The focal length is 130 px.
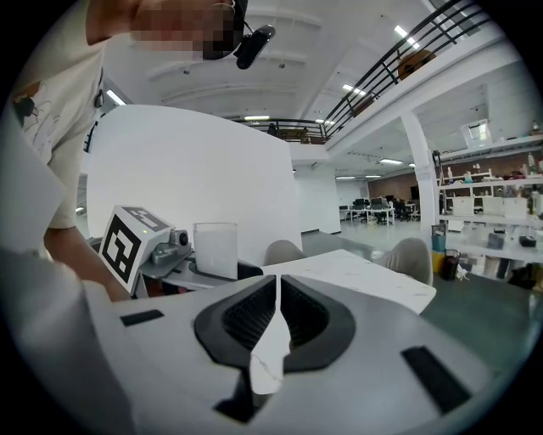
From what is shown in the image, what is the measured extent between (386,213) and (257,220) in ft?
20.360

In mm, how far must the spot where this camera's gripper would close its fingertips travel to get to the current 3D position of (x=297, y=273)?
647

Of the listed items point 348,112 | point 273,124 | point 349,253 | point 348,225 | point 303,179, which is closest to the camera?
point 349,253

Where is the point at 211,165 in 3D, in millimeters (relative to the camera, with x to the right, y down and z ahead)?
(-757, -604, 1412)

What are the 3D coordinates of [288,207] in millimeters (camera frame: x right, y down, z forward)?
(181, -94, 1648)

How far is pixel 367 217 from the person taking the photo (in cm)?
531.8

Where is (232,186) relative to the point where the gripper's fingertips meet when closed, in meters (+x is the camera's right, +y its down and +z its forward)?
(-0.493, -0.392, 1.361)

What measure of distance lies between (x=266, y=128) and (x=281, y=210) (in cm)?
345.5

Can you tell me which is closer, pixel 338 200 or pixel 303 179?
pixel 303 179

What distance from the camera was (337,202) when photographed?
4871 mm

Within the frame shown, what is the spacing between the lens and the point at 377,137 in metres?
2.124

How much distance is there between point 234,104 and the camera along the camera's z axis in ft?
15.366

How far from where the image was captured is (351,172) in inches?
206.61

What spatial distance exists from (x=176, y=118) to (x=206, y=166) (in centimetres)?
100.1

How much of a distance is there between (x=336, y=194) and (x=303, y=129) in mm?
2783

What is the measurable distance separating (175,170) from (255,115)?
20.925 feet

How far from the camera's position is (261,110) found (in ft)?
17.661

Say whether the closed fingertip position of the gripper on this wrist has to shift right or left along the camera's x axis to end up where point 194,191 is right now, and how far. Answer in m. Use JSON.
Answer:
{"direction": "left", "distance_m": 0.918}

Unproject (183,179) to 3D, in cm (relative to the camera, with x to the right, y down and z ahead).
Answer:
(-107.3, -41.9, 131.3)

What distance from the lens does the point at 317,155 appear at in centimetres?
336.1

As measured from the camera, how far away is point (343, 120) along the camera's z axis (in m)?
3.084

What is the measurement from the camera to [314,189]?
15.625 feet

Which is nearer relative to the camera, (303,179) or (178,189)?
(178,189)

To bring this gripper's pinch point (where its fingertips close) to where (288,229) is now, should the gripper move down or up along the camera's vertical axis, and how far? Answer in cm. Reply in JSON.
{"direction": "down", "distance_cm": 13.8}

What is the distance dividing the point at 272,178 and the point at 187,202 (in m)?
1.081

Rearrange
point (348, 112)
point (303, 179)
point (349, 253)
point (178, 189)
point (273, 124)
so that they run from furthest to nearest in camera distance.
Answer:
point (303, 179) > point (273, 124) > point (348, 112) > point (178, 189) > point (349, 253)
